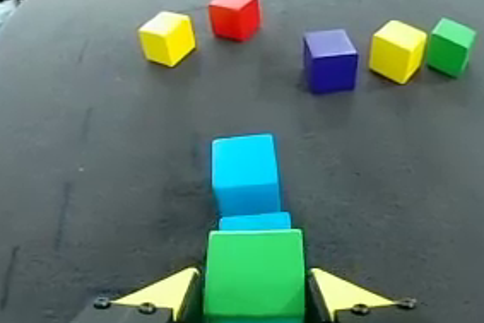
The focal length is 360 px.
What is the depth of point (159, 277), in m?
0.167
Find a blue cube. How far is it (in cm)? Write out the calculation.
Location: (245, 163)
Edges: (212, 177), (277, 173)
Span in pixels = √((277 - 212)² + (177 - 173)²) = 65 px
Physical span ≈ 3.0 cm
Depth = focal length × physical span / span in pixels = 360 × 3.0 / 65 = 16.6 cm
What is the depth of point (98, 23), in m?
0.350
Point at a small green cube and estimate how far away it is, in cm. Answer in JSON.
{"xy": [450, 40], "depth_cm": 22.5}
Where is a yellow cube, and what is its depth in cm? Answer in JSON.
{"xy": [165, 35], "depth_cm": 25.8}
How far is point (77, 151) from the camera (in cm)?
22.8
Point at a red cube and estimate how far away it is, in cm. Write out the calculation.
Location: (233, 11)
Edges: (210, 11), (259, 19)
Span in pixels = √((259 - 210)² + (19 - 11)²) = 50 px
Physical span ≈ 4.1 cm
Depth = focal length × physical span / span in pixels = 360 × 4.1 / 50 = 29.5 cm
